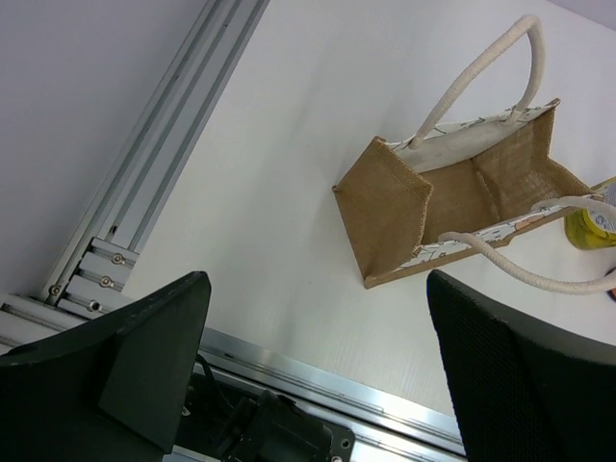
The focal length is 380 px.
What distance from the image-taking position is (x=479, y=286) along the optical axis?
0.50m

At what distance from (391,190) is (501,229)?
118 mm

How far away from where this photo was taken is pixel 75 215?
1.510 ft

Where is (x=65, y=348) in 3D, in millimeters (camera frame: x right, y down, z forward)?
(-49, 23, 74)

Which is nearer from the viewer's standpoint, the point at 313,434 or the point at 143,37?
the point at 313,434

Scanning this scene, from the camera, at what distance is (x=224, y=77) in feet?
1.72

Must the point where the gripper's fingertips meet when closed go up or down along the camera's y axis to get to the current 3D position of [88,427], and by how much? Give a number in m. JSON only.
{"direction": "down", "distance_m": 0.020}

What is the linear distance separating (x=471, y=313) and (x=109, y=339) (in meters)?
0.09

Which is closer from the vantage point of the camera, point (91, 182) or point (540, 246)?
point (91, 182)

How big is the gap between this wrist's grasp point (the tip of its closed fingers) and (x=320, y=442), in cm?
21.3

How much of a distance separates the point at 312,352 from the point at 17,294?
33.9cm

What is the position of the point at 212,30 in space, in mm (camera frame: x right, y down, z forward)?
(-148, -296, 549)

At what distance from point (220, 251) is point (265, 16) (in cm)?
35.4

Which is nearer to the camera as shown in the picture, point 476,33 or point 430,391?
point 430,391

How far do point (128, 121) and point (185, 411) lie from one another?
1.199ft

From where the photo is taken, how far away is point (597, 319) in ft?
1.68

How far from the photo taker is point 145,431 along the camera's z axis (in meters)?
0.10

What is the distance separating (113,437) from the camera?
0.271ft

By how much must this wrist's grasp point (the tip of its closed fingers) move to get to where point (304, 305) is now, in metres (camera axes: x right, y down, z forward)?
(-0.011, 0.070, 0.307)

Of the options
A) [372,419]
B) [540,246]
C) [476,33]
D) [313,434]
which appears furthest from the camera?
[476,33]

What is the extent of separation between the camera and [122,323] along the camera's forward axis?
9.2 centimetres

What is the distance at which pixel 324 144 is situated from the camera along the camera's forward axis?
51.2cm

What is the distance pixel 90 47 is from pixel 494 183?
19.23 inches

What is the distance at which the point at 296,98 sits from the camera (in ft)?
1.72

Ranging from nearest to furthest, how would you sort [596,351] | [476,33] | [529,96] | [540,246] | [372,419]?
[596,351] < [529,96] < [372,419] < [540,246] < [476,33]

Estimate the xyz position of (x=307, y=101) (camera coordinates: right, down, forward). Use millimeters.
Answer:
(-7, -182, 524)

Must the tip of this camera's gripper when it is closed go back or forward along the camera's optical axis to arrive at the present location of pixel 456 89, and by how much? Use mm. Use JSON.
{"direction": "forward", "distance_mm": 147}
